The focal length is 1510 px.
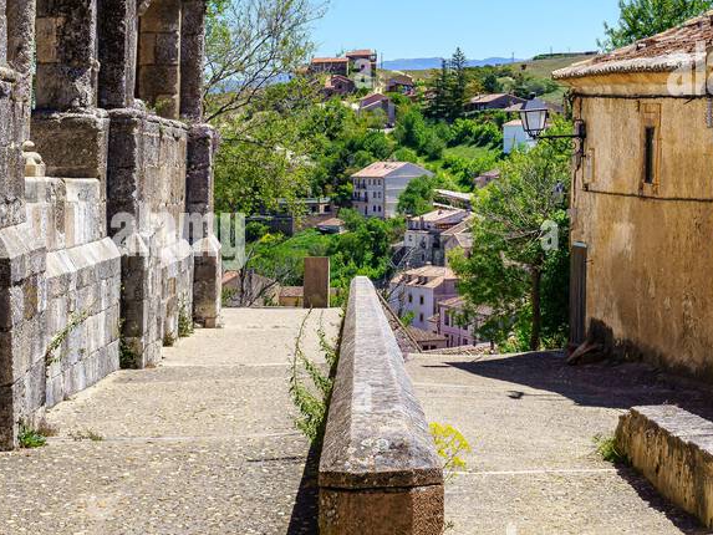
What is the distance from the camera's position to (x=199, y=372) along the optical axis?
13919mm

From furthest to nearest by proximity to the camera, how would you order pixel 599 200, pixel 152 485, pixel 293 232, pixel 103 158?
pixel 293 232 > pixel 599 200 > pixel 103 158 > pixel 152 485

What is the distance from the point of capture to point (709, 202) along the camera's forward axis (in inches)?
694

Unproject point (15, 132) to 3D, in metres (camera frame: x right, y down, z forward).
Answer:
(-2.12, -0.84, 9.25)

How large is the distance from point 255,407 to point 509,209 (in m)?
21.2

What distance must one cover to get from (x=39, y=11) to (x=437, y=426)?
5.18m

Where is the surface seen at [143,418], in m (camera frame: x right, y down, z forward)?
(-1.54, 1.10, 10.82)

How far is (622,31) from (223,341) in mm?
23518

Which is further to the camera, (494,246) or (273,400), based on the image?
(494,246)

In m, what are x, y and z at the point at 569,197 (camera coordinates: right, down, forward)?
(3.69, -1.23, 27.10)

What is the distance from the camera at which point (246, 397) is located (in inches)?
474

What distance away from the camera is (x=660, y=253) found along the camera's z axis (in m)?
19.5

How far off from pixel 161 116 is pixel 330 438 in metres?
12.4

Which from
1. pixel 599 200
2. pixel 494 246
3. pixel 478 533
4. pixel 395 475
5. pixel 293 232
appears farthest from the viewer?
pixel 293 232

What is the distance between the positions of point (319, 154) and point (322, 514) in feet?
102

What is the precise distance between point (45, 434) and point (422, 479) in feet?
15.8

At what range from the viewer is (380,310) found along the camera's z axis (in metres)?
13.7

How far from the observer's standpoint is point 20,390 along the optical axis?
9.19 meters

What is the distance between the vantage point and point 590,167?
76.8ft

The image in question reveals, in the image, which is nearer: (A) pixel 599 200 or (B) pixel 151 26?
(B) pixel 151 26

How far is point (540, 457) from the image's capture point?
1314cm

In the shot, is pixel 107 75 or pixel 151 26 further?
pixel 151 26

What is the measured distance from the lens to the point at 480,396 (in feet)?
58.5
